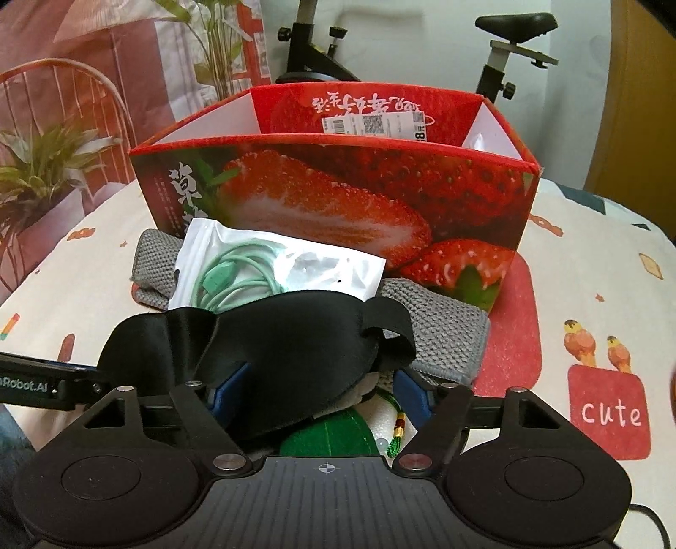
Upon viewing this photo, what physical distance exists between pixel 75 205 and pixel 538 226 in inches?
26.59

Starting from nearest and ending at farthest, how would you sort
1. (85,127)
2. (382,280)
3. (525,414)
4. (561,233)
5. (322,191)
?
(525,414)
(322,191)
(382,280)
(561,233)
(85,127)

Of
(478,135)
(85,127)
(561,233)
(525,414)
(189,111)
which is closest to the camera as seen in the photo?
(525,414)

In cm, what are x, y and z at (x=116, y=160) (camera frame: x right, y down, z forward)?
(-37.4, -24.5, 44.3)

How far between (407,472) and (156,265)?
0.251m

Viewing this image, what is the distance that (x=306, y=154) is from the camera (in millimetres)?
174

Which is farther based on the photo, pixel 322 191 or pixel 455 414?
pixel 322 191

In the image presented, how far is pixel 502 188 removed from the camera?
148 mm

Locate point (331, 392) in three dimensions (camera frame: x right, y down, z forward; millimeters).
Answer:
(4, 39, 122)

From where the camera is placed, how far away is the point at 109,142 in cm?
41.2

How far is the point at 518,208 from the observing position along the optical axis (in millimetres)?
152

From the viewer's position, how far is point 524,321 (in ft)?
0.710

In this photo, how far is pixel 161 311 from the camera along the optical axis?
0.835ft

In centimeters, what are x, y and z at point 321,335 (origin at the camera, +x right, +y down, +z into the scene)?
(-0.1, 1.8, 14.1)

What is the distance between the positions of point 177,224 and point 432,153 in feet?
0.710

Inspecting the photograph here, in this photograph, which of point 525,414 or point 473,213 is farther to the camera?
point 473,213

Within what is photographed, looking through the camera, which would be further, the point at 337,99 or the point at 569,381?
the point at 337,99

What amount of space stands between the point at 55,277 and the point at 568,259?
0.628 m

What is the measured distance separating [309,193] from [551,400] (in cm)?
21.8

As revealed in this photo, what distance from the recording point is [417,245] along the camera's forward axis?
0.196 metres

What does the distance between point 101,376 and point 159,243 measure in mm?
140

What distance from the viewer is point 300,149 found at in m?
0.173

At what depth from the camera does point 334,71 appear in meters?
0.790
